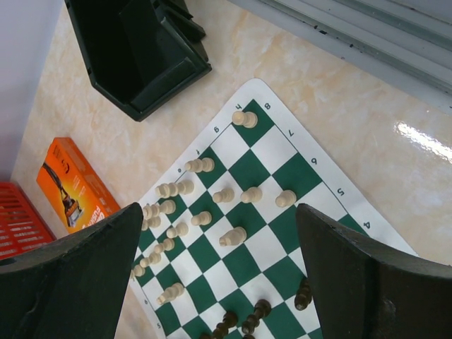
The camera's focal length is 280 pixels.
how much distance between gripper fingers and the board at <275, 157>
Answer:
around 15.0 centimetres
